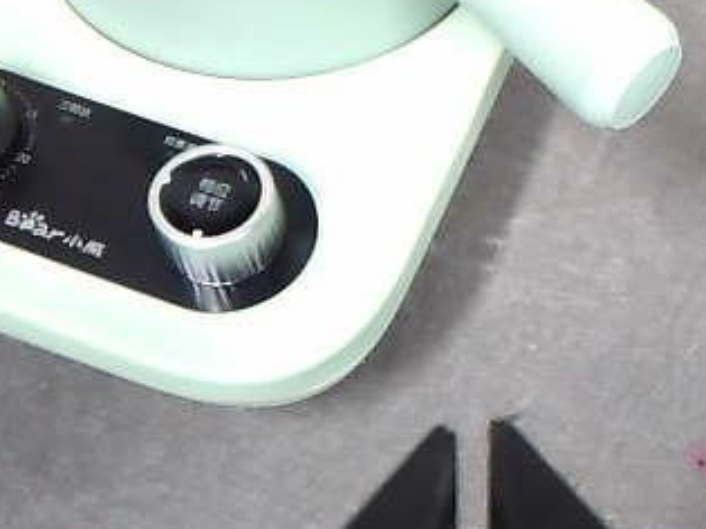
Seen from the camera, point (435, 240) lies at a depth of 13.6 inches.
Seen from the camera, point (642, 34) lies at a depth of 8.9 inches.
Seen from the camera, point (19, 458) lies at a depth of 12.5 inches.
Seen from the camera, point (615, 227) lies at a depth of 13.4 inches.
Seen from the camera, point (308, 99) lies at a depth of 12.1 inches.
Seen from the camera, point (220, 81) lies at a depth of 12.3 inches.
